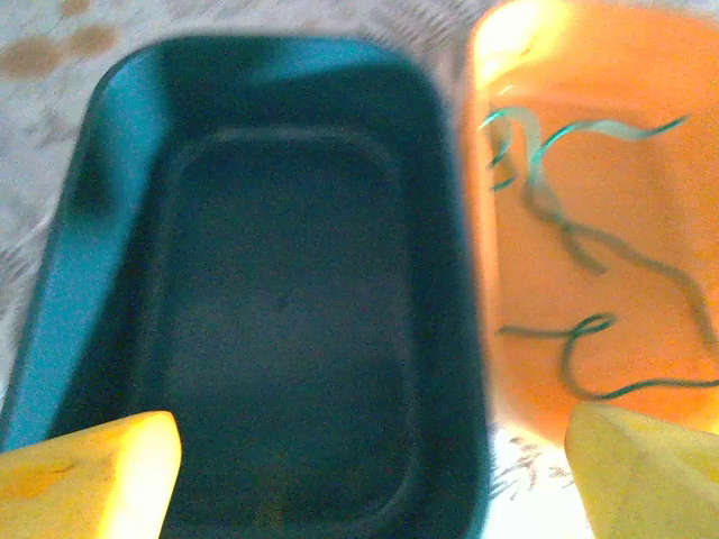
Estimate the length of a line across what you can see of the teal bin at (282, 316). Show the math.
True size: about 16.2 cm
Edge pixels: (36, 287), (472, 287)
Size in the image = 472 - 36 = 436 px
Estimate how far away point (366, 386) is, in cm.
21.6
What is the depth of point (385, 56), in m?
0.22
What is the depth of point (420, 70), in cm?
21.4
